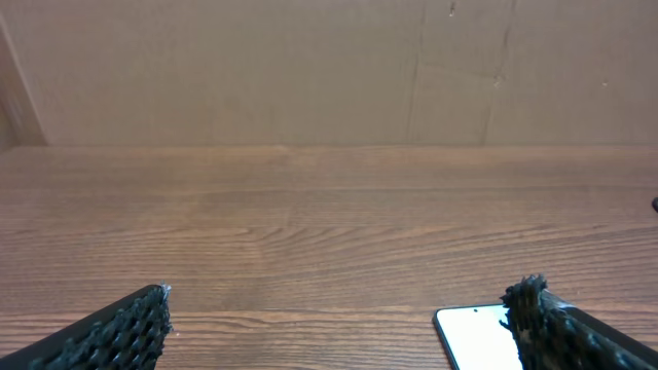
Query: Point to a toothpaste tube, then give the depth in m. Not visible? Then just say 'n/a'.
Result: n/a
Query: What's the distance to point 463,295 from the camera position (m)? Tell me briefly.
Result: 0.315 m from the camera.
